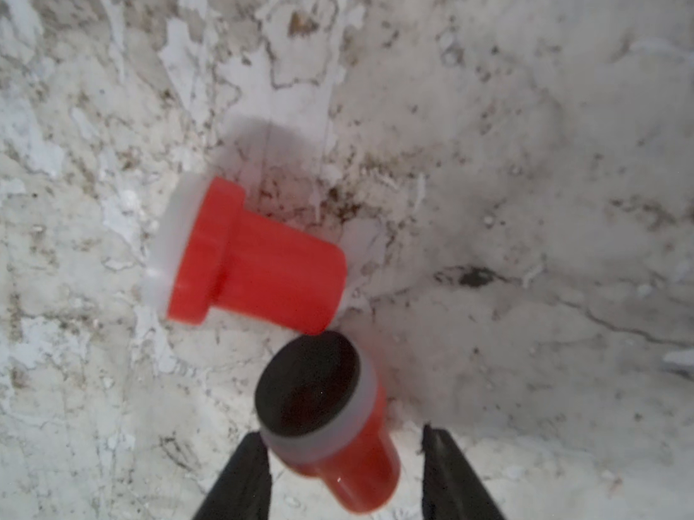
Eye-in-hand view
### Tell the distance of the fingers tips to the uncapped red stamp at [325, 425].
0.020 m.

